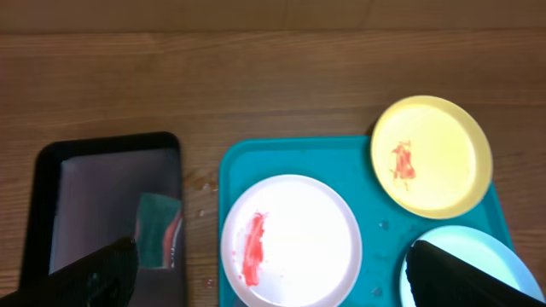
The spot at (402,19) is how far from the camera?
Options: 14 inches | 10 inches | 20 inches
20 inches

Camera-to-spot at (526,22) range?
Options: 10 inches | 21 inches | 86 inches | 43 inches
21 inches

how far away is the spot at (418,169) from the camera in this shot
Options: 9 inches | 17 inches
17 inches

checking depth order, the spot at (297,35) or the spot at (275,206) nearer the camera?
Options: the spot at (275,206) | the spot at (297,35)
the spot at (275,206)

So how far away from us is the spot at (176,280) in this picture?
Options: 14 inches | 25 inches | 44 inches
14 inches

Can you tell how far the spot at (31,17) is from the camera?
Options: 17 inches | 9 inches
17 inches

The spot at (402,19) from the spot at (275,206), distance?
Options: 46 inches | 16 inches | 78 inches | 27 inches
16 inches

